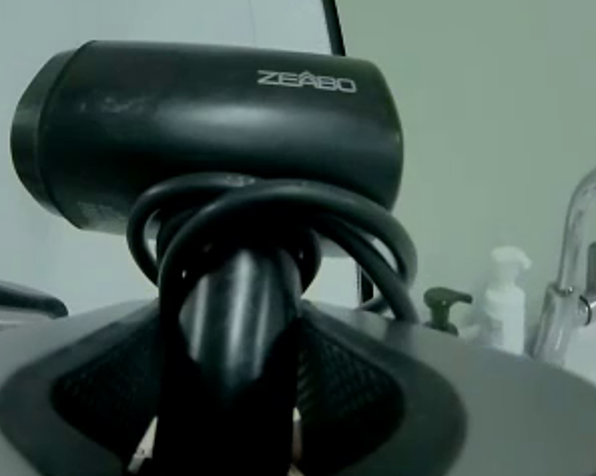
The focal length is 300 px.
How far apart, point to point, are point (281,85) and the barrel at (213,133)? Close to 3 cm.
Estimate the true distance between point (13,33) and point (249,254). Somewhere around 81 cm.
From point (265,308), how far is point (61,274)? About 63 cm apart.
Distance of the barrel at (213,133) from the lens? About 9 cm.
